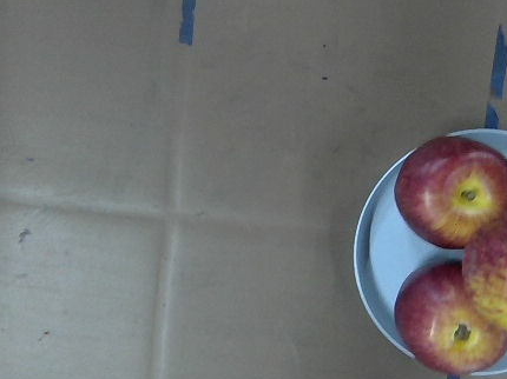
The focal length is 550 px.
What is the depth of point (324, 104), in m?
0.417
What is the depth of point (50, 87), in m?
0.426
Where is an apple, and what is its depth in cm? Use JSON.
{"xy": [456, 185], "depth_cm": 34.7}
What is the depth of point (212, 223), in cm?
43.0
